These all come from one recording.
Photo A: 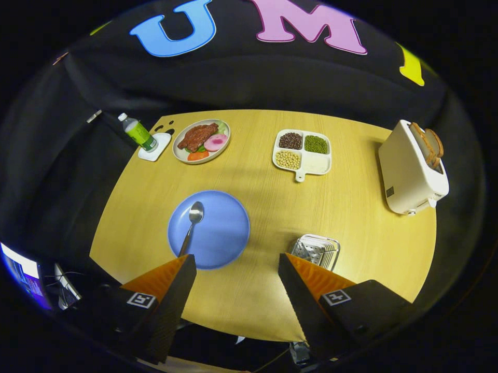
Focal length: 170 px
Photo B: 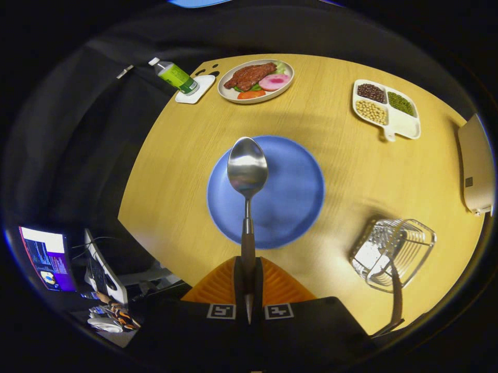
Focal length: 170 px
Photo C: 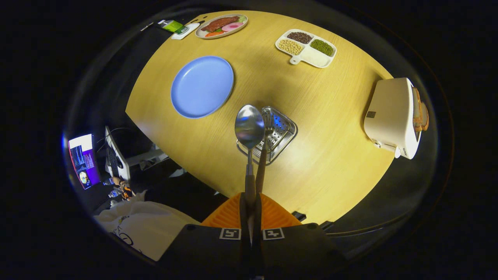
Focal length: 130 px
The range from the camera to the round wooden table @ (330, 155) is 11.1 inches.
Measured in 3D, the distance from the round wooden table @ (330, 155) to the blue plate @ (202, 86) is 15.9 inches.
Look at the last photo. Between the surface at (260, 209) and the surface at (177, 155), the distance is 14.5 inches.
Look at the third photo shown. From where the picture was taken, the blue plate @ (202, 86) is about 11.7 inches away.
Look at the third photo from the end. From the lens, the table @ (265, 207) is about 15.4 inches away.
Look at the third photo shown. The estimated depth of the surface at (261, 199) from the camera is 4.7 inches.
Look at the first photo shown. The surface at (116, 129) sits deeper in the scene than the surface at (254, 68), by 11.6 inches.
